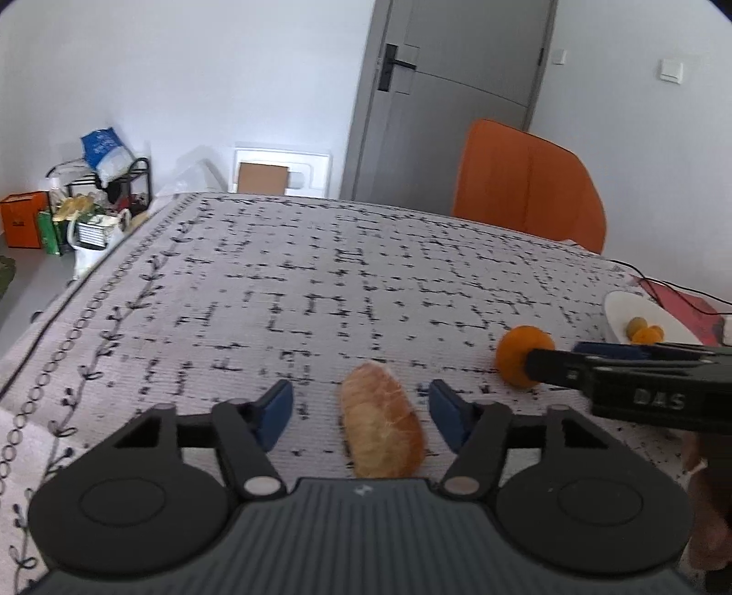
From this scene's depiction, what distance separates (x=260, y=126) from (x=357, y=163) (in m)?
0.505

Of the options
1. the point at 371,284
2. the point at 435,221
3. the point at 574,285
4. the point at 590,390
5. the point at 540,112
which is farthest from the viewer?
the point at 540,112

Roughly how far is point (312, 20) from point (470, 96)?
829 millimetres

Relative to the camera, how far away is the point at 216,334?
19.9cm

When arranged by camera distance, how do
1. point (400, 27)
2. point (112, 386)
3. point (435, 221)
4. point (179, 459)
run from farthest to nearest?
1. point (400, 27)
2. point (435, 221)
3. point (112, 386)
4. point (179, 459)

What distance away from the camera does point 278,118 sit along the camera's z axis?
54.48 inches

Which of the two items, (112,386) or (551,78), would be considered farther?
(551,78)

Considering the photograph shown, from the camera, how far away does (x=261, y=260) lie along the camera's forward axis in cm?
28.0

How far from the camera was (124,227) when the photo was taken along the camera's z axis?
1.230 m

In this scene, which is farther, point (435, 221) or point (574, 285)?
point (435, 221)

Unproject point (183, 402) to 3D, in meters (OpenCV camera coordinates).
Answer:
(-0.093, 0.050, 0.155)

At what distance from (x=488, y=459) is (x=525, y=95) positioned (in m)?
1.878

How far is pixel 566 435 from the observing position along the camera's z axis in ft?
0.258

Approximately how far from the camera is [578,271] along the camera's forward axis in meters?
0.394

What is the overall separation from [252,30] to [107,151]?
89.2cm

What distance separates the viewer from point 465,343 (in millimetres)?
233

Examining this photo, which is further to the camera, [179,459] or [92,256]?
[92,256]

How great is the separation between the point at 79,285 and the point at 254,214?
206 mm

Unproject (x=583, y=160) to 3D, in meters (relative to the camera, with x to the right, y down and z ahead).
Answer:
(0.909, -0.598, 1.097)

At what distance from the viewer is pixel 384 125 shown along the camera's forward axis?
56.73 inches

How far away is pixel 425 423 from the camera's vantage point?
179 mm

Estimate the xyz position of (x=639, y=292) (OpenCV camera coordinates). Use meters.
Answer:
(0.424, -0.020, 0.394)

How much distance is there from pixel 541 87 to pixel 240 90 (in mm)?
1488
